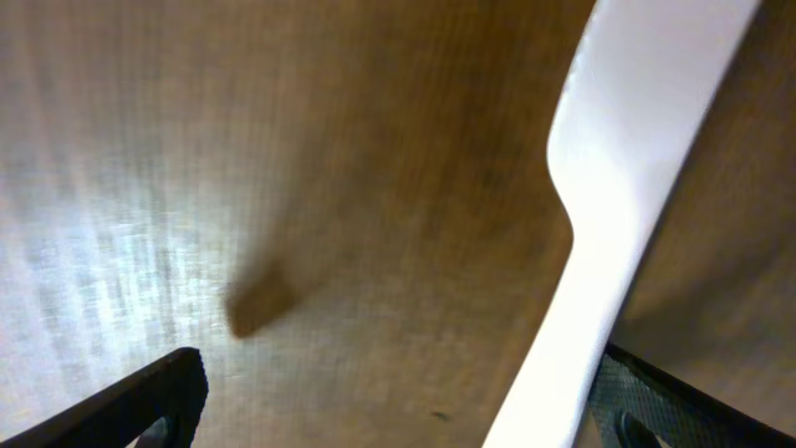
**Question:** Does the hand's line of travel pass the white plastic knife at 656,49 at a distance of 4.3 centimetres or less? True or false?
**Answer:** false

